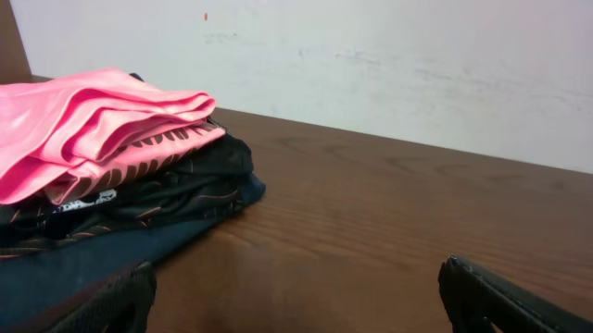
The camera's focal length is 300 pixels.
What's the z-distance of point (254, 153) from the camera? A rough figure will do. Write numbers in words. Answer: four hundred seventy-seven millimetres
From where the camera stands, is point (271, 20) or point (184, 266) closer? Answer: point (184, 266)
Between point (184, 266) and point (321, 105), what's the distance? A rough figure will do. Write numbers in words. Answer: four hundred four millimetres
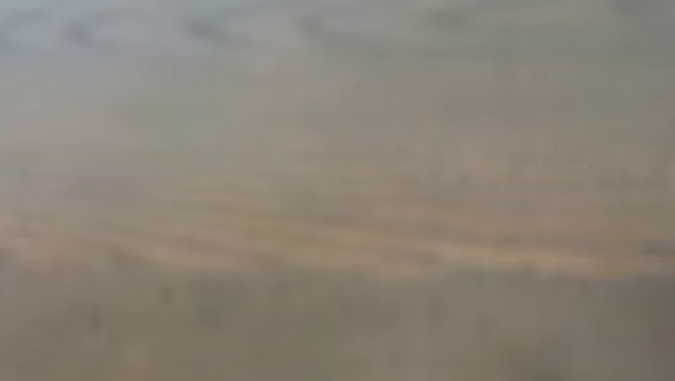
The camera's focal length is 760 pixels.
What's the z-distance of point (57, 323) from the camera? A rough figure will do. Write numbers in words. Answer: four hundred thirty-three millimetres
From where the camera stands, is point (136, 8) or point (395, 225) closer? Answer: point (395, 225)
Between point (209, 220) and point (136, 8), what's the distance? A rough figure will do. Write numbers in words. Answer: two hundred seventy-eight millimetres
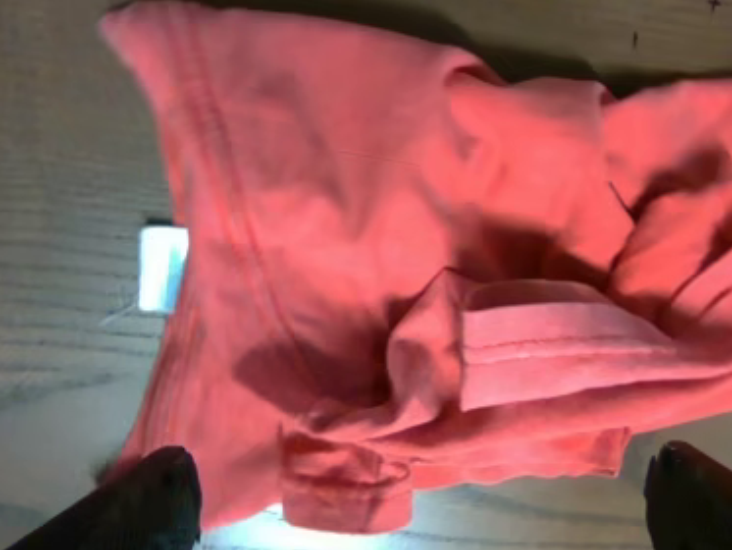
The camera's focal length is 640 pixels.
What's the z-distance of point (695, 346) from the camera? A rough figure will do. Write numbers in words. Answer: two hundred forty-nine millimetres
From where the camera stands, is point (444, 295) or point (703, 515) closer? Answer: point (703, 515)
Between point (695, 346) and point (244, 293), what's the distance? A rough figure will do. Write numbers in words. Answer: one hundred seventy-nine millimetres
